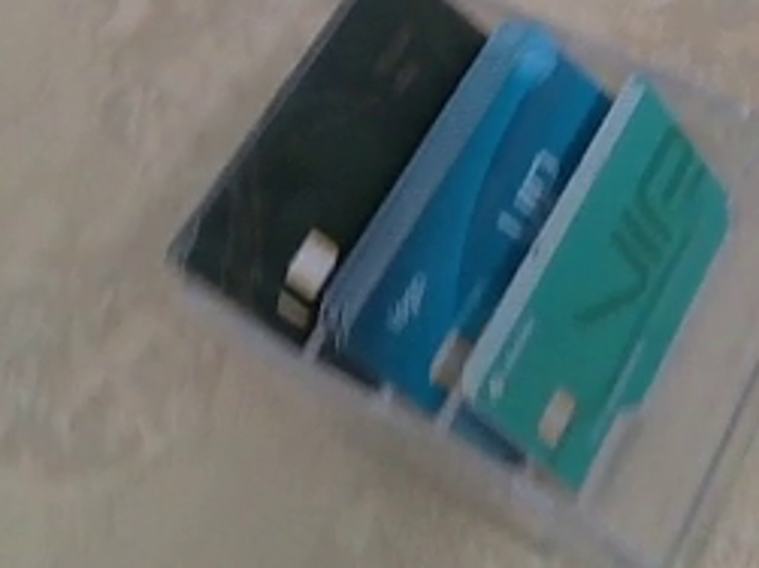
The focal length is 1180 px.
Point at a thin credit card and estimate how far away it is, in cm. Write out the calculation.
Location: (563, 361)
Opposite edges: (518, 444), (691, 142)
Span in pixels = √((691 - 518)² + (444 - 142)²) = 348 px
Physical span ≈ 8.4 cm
Depth = focal length × physical span / span in pixels = 1180 × 8.4 / 348 = 28.5 cm
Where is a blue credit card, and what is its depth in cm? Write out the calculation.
Location: (415, 291)
Opposite edges: (371, 373), (562, 55)
Span in pixels = √((562 - 371)² + (373 - 55)²) = 371 px
Physical span ≈ 8.9 cm
Depth = focal length × physical span / span in pixels = 1180 × 8.9 / 371 = 28.3 cm
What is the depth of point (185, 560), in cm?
29.7
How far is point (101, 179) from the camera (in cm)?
37.2
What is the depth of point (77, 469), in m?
0.318
